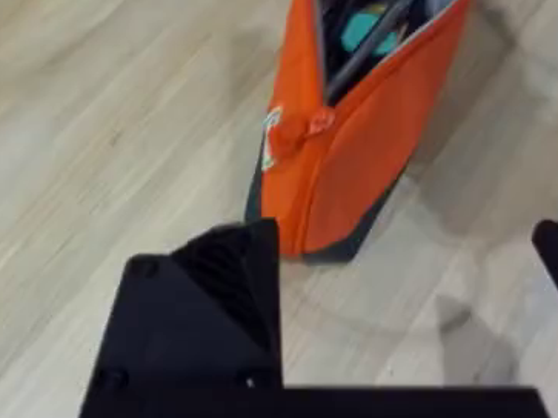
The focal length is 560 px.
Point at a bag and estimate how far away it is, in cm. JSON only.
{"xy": [375, 17], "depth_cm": 39.6}
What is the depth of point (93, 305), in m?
0.349
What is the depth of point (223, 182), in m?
0.384
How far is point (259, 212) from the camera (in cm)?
35.7
